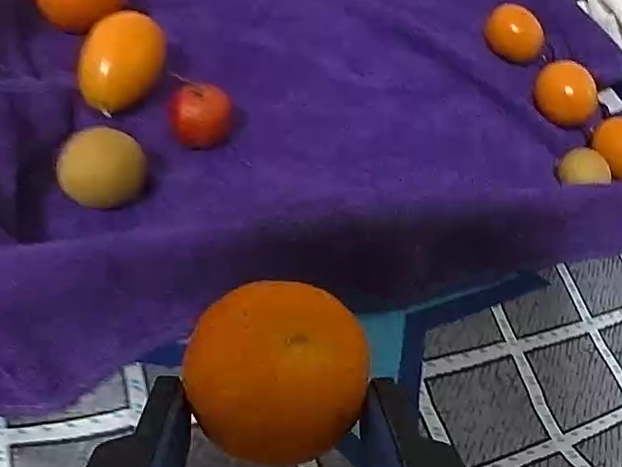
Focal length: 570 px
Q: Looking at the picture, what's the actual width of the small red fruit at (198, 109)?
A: 2.2 cm.
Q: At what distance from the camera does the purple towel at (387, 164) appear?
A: 21.8 cm.
